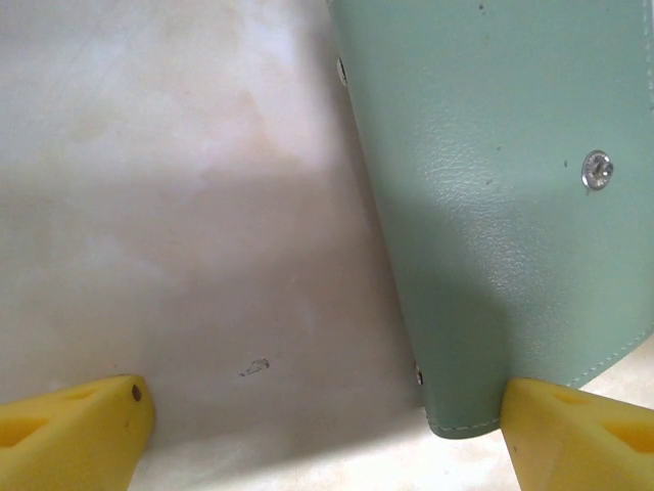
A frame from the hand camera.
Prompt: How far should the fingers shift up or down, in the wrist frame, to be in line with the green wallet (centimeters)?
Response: Go 6cm up.

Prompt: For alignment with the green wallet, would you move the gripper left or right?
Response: My answer: right.

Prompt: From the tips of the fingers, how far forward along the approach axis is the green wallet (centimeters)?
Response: About 2cm, forward only.

